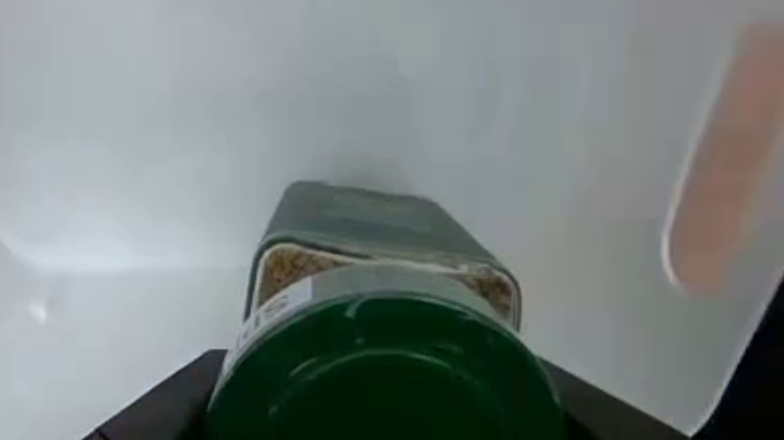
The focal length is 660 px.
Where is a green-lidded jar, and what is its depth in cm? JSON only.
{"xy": [382, 428], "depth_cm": 7.4}
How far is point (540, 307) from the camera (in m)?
0.209
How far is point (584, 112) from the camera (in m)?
0.181
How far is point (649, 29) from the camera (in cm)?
16.7
